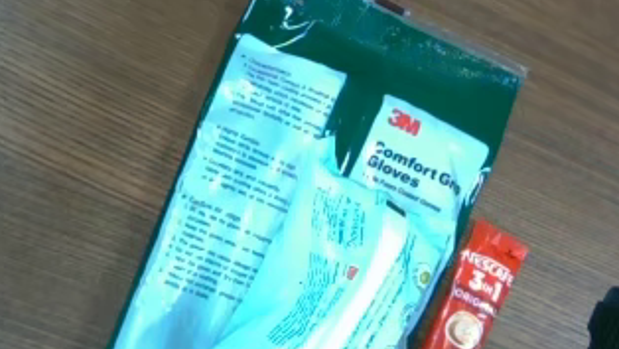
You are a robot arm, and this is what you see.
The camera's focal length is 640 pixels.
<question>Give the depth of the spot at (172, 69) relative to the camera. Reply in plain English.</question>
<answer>Roughly 288 mm.</answer>
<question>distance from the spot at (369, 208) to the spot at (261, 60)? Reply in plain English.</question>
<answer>I'd say 81 mm.</answer>
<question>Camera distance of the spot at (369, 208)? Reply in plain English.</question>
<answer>It's about 267 mm away.</answer>
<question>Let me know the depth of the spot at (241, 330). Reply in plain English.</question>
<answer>Its depth is about 265 mm.</answer>
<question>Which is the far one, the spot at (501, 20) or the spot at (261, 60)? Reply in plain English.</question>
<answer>I think the spot at (501, 20).</answer>
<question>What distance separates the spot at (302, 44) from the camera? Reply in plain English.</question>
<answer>The camera is 288 mm from the spot at (302, 44).</answer>
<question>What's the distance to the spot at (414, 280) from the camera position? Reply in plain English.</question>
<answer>Around 272 mm.</answer>
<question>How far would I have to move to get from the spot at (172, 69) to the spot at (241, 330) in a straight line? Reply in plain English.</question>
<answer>They're about 118 mm apart.</answer>
